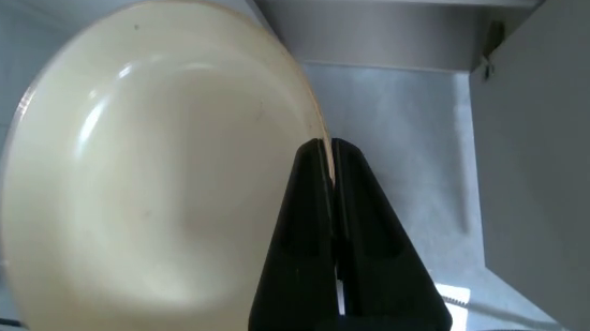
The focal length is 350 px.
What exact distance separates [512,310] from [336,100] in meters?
0.635

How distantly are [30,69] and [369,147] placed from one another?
28.93 inches

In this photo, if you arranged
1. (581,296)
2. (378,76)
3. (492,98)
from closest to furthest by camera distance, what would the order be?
(581,296) → (492,98) → (378,76)

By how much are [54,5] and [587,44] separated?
80.2 cm

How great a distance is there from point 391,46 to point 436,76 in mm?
177

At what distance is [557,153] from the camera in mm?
435

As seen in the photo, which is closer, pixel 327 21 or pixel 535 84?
pixel 535 84

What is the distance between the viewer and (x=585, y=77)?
37.6cm

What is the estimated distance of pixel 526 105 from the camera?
503mm

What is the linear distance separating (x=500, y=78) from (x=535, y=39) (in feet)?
0.375

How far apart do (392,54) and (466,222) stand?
0.427 metres

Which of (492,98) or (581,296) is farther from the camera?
(492,98)

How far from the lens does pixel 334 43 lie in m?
0.774

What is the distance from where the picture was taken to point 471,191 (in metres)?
0.816

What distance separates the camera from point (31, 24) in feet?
2.163

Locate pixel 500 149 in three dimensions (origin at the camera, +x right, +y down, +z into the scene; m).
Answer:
(0.354, -0.028, 0.594)

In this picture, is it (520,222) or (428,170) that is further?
(428,170)

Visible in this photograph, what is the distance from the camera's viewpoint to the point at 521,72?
510 millimetres

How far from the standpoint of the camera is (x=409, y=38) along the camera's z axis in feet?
2.445

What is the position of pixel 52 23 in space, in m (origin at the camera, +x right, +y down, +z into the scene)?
(-0.483, -0.284, 0.694)

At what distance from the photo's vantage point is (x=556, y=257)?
17.79 inches

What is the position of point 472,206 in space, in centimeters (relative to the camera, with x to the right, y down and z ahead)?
(41.7, 9.6, 81.3)

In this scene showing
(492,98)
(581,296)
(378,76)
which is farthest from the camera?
(378,76)
